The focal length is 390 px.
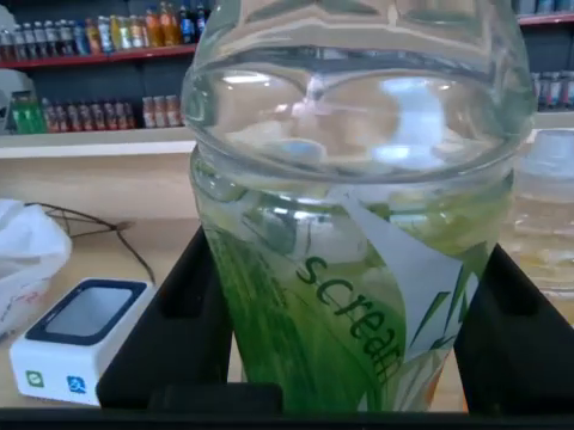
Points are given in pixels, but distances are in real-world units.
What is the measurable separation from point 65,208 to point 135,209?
170mm

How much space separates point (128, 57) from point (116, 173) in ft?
5.066

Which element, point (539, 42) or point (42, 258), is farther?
point (539, 42)

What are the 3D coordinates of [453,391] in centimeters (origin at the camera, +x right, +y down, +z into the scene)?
(13.8, 14.6, 31.5)

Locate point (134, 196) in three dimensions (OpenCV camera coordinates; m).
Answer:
(-0.304, -0.037, 0.802)

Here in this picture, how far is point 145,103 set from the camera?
2175 millimetres

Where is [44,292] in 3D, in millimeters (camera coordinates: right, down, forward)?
(-311, 99, 520)

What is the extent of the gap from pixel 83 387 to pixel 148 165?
49.7 cm

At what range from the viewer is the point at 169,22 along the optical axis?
80.07 inches

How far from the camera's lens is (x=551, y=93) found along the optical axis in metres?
1.664

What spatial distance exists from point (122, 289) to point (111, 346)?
0.083m

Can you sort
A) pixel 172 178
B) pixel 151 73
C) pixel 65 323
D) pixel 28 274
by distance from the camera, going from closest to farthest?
pixel 65 323, pixel 28 274, pixel 172 178, pixel 151 73

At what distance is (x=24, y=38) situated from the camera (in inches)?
81.17

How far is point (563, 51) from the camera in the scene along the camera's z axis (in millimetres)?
1730

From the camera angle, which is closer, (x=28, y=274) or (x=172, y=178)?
(x=28, y=274)

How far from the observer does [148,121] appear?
2193 mm

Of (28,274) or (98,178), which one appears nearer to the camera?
(28,274)

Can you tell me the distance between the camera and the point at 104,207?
83.3 centimetres

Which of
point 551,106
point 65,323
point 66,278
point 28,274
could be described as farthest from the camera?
point 551,106

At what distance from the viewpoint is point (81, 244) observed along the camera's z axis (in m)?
0.715

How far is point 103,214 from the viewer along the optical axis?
0.841 m

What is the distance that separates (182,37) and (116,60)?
0.468 metres

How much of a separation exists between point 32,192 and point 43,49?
5.390 feet
